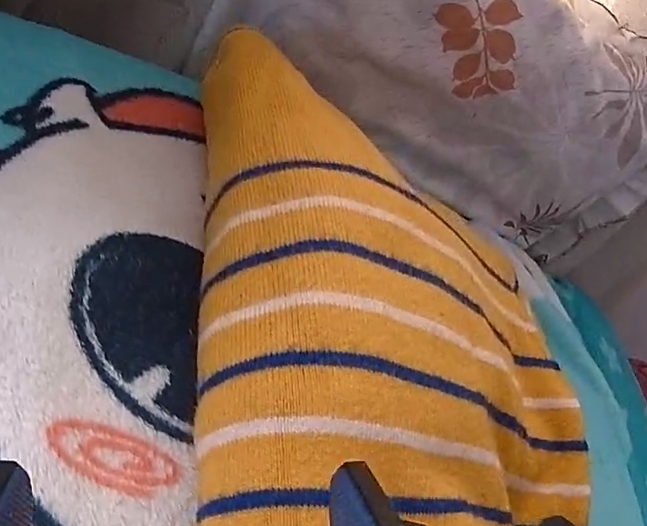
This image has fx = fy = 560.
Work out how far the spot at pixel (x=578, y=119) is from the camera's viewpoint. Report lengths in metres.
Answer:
Maybe 0.406 metres.
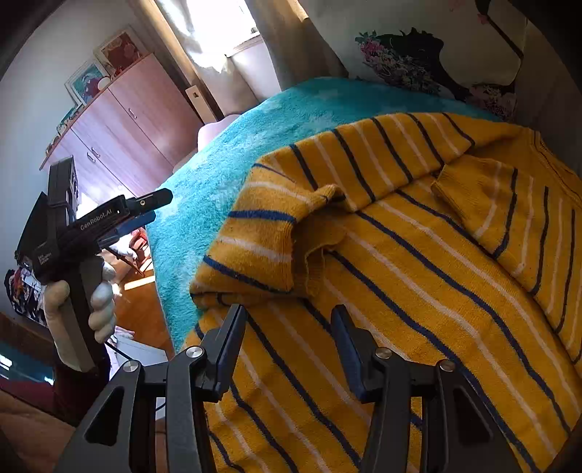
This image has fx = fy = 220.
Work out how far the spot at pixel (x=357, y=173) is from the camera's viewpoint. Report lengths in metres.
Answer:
Maybe 0.166 metres.
